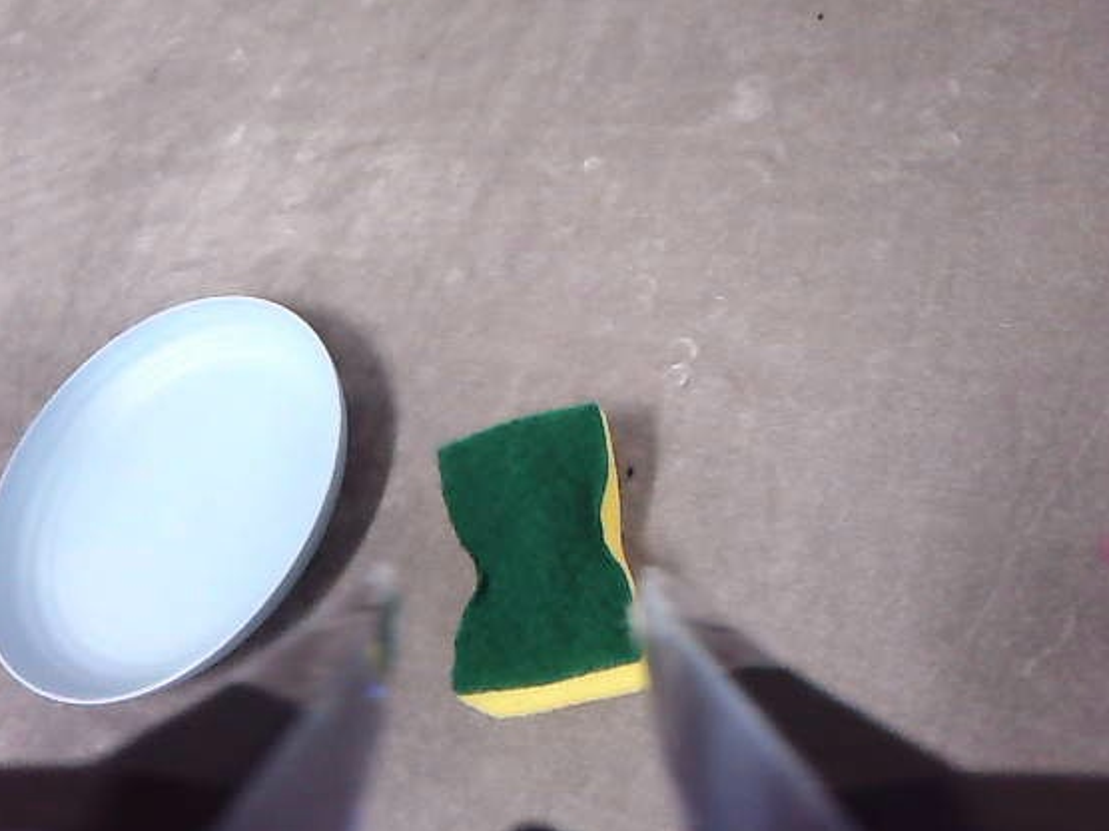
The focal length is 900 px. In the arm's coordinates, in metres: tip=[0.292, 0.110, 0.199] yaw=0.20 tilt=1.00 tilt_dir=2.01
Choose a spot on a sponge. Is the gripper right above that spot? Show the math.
Sponge: at (547, 644)
Where the gripper would land: (723, 823)
Gap right in the image ≈ -0.044 m
Gap up in the image ≈ 0.050 m
Image right, in the arm's axes = (cos(yaw), sin(yaw)) = (cos(0.20), sin(0.20)) = (0.980, 0.199)
Image up, in the arm's axes = (-sin(yaw), cos(yaw)) = (-0.199, 0.980)
Move = gap right * image right + gap up * image up = -0.044 * (0.980, 0.199) + 0.050 * (-0.199, 0.980) = (-0.053, 0.040) m
Target = tip + move = (0.292, 0.110) + (-0.053, 0.040) = (0.239, 0.150) m
Length of the move = sqrt((-0.053)^2 + 0.040^2) = 0.066 m
Lined up (within 0.02 m)? 0.066 >= 0.02, so no
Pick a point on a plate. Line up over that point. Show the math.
Plate: at (160, 507)
Where the gripper would land: (723, 823)
Gap right in the image ≈ -0.246 m
Gap up in the image ≈ 0.152 m
Image right, in the arm's axes = (cos(yaw), sin(yaw)) = (cos(0.20), sin(0.20)) = (0.980, 0.199)
Image up, in the arm's axes = (-sin(yaw), cos(yaw)) = (-0.199, 0.980)
Move = gap right * image right + gap up * image up = -0.246 * (0.980, 0.199) + 0.152 * (-0.199, 0.980) = (-0.271, 0.100) m
Target = tip + move = (0.292, 0.110) + (-0.271, 0.100) = (0.021, 0.210) m
Length of the move = sqrt((-0.271)^2 + 0.100^2) = 0.289 m
Already lined up (within 0.02 m)? 0.289 >= 0.02, so no
